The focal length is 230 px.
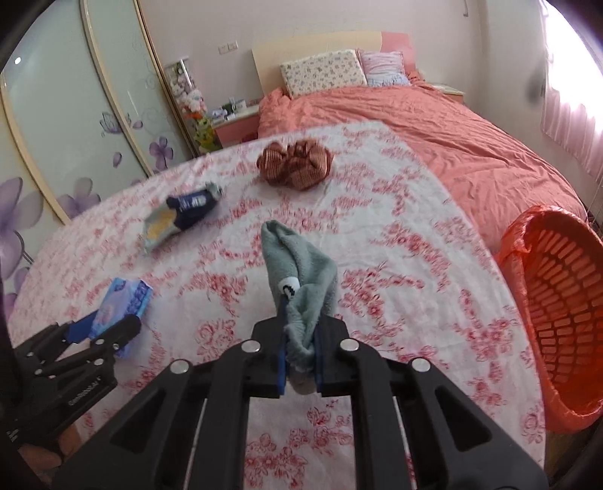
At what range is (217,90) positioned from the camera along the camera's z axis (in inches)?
68.44

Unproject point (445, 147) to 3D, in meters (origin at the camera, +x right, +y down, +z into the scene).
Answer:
(0.611, -0.412, 0.767)

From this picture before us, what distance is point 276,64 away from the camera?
5.116ft

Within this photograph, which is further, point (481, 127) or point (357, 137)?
point (481, 127)

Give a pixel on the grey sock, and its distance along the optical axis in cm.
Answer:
(298, 264), 12.6 cm

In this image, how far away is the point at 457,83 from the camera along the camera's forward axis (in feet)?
5.564

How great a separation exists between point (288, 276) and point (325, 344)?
0.048 meters

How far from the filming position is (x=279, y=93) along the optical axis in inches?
63.18

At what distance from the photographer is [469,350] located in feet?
0.357

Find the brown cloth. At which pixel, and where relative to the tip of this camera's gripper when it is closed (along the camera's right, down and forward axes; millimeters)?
(296, 170), offset (-5, -118, 111)

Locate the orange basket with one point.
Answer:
(558, 302)

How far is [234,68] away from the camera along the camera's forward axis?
160.8 cm

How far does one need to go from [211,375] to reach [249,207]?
0.673 ft

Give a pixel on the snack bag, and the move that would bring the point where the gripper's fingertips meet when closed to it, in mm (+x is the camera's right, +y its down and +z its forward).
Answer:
(181,213), offset (-127, -71, 93)

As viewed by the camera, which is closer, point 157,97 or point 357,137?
point 357,137

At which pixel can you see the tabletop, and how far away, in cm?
[415, 264], 16.2 cm

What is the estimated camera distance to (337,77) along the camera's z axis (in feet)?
5.008

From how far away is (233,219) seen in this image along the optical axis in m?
0.242

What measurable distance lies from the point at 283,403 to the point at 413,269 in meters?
0.130

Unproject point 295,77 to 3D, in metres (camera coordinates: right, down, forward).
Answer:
(-0.034, -1.387, 1.532)

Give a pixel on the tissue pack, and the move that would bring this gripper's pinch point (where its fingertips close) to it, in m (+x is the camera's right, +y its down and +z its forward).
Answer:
(121, 302), offset (-0.155, 0.012, 0.023)

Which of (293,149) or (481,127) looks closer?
(293,149)

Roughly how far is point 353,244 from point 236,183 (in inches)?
7.34
